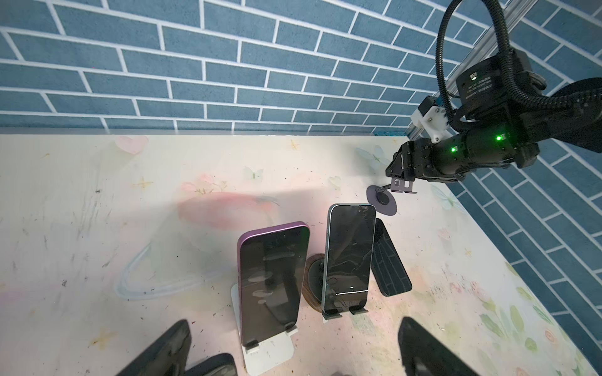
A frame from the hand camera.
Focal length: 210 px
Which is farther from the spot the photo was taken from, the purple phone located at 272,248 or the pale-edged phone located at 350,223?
The pale-edged phone
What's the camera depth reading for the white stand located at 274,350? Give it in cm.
28.2 cm
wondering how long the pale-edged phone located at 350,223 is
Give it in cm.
14.4 cm
